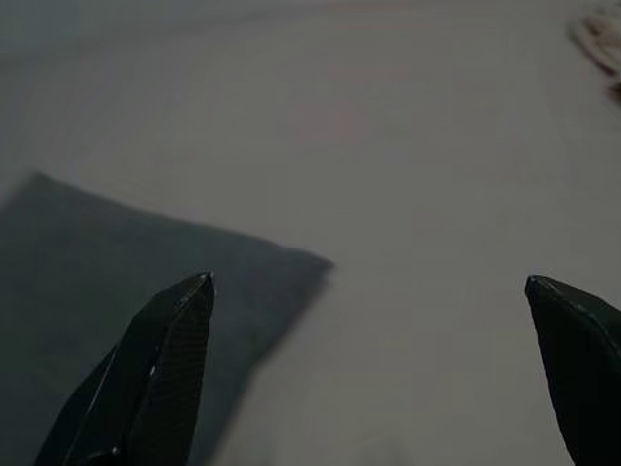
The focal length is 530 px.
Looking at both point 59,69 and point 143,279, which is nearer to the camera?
point 143,279

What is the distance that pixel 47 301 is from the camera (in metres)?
0.360

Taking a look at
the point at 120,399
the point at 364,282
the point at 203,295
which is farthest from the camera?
the point at 364,282

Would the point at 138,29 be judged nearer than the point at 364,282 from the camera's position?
No

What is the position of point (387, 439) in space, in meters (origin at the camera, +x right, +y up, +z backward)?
(0.052, -0.138, -0.353)

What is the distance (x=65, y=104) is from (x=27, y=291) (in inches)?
19.80

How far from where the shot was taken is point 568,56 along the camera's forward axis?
67.7cm

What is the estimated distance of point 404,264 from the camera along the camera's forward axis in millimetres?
455

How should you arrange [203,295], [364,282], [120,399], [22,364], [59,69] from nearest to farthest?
[120,399]
[203,295]
[22,364]
[364,282]
[59,69]

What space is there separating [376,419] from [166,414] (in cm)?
30.5

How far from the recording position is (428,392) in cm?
37.2

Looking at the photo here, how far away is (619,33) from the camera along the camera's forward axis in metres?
0.630

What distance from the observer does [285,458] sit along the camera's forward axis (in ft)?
1.153

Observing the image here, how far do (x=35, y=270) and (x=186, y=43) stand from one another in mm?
556

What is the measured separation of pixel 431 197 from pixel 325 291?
0.152 meters

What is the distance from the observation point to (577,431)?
0.089 metres

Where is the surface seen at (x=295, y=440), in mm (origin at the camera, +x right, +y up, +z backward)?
(-10, -140, -358)

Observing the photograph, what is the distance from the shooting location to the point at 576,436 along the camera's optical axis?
90 millimetres

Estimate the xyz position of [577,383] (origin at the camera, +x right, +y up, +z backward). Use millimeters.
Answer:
(46, -26, -90)

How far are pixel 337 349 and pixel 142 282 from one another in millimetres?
151

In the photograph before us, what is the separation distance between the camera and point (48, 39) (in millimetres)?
872

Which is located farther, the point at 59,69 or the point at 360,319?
the point at 59,69

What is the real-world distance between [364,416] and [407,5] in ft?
2.267
